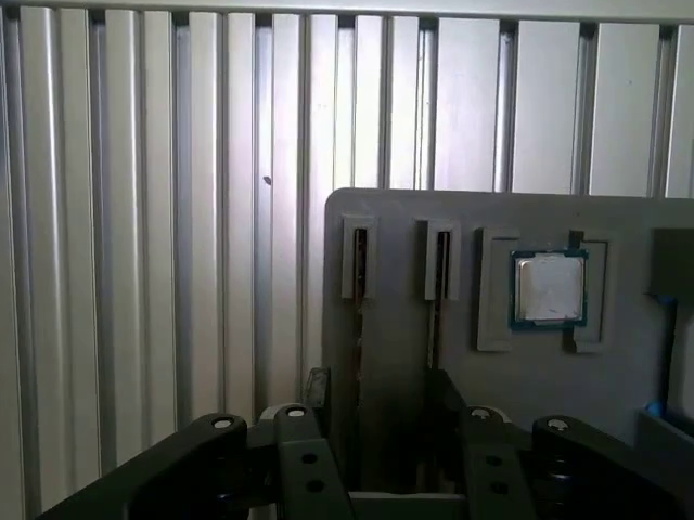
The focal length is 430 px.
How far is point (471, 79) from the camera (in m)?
0.208
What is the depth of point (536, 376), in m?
0.213
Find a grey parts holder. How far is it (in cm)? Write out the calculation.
Position in the image: (593, 373)
Opposite edges: (323, 337), (665, 346)
Size in pixels = √((665 - 323)² + (346 - 337)²) = 342 px
Actual size ≈ 17.1 cm
Depth = focal length × actual size / size in pixels = 430 × 17.1 / 342 = 21.5 cm
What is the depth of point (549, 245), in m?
0.205
